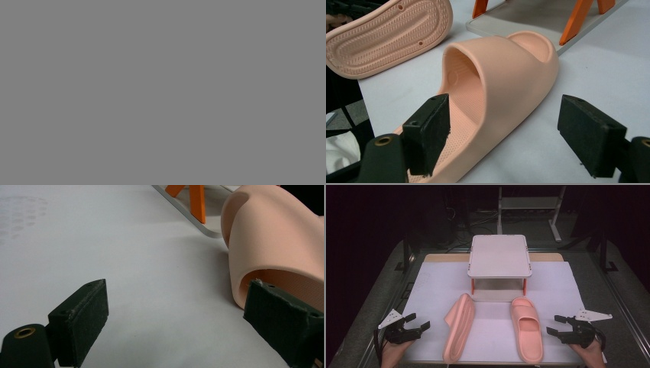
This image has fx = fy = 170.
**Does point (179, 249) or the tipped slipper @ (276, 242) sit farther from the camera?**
point (179, 249)

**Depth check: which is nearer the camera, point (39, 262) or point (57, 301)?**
point (57, 301)

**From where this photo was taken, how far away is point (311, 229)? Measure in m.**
0.146

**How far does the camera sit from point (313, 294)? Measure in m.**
0.158

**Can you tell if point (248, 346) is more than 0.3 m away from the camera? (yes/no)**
no

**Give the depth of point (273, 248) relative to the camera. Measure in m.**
0.142

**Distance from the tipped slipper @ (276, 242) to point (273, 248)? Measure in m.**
0.007

